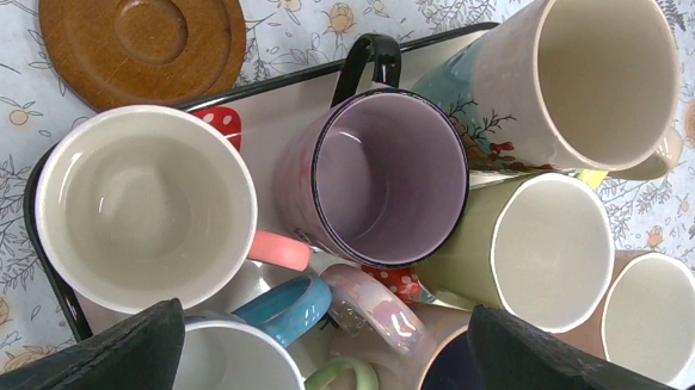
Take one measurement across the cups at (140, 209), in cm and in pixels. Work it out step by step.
Physical size ≈ 8.2 cm
Endpoints: (38, 231), (253, 187)
Size in the image = √((253 − 38)² + (231 − 187)²) = 219 px
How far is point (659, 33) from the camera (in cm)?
24.9
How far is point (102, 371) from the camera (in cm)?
9.7
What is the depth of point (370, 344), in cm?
27.8
